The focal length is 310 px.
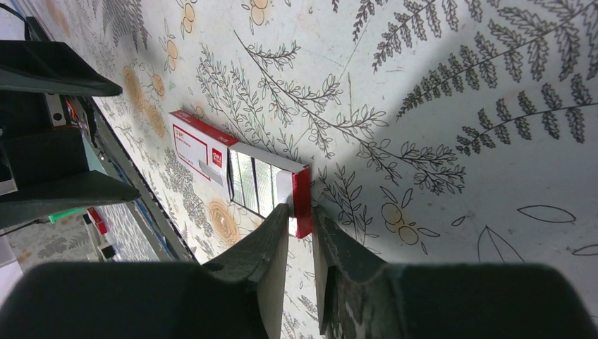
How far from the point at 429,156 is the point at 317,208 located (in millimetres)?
53

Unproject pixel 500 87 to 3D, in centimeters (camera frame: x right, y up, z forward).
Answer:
(5.3, 2.3, 8.1)

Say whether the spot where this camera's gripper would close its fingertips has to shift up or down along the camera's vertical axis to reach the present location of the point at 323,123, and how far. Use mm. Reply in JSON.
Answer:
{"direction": "up", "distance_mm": 39}

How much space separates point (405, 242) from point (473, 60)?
70 millimetres

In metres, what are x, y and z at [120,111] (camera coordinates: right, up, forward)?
(-0.191, 0.064, 0.318)

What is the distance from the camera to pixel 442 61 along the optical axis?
0.088 meters

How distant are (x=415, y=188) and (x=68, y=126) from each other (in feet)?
0.891

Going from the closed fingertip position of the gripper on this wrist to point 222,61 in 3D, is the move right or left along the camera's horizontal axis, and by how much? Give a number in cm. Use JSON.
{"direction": "left", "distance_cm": 4.2}

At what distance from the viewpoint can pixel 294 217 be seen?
0.494 feet

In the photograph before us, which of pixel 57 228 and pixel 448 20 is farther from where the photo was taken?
pixel 57 228

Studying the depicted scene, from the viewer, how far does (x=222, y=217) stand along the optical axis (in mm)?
233

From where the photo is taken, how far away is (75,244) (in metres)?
1.955

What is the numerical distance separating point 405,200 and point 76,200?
0.734ft

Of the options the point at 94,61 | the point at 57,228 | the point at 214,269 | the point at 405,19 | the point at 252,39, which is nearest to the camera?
the point at 214,269

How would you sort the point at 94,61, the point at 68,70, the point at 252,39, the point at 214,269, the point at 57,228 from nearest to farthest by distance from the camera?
1. the point at 214,269
2. the point at 252,39
3. the point at 68,70
4. the point at 94,61
5. the point at 57,228

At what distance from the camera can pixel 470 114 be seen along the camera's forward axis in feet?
0.289

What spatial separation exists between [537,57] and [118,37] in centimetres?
28.6

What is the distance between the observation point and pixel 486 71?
82 millimetres

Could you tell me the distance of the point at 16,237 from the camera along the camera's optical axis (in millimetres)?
1862

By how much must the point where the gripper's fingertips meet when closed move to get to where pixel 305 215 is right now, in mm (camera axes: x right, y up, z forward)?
(3, -3, 4)

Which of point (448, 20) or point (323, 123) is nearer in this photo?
point (448, 20)

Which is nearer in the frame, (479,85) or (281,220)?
(479,85)

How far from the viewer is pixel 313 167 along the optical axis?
143mm

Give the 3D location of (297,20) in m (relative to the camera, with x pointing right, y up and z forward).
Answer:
(-0.002, 0.059, 0.118)

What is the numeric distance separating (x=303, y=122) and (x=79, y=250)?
2.375 m

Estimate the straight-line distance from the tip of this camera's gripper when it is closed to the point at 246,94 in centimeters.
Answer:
6.6

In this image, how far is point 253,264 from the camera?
2.94 inches
